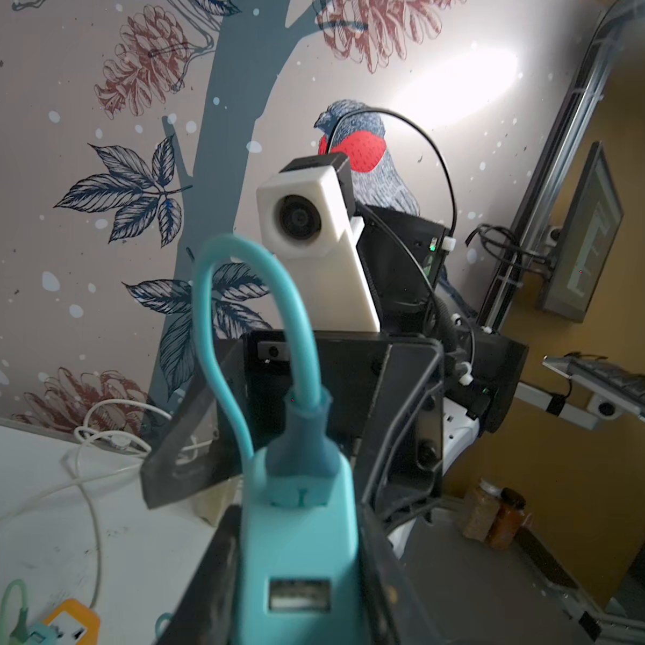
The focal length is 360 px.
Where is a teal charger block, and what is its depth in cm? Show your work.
Pixel: (300, 594)
Opposite edges: (242, 546), (358, 546)
Apparent size = 358 - 242 = 116 px
Actual size ~ 2.4 cm
Depth = focal length * actual size / apparent size = 360 * 2.4 / 116 = 7.4 cm
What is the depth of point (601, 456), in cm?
79.4
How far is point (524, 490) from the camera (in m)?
0.804
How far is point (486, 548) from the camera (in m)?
0.715
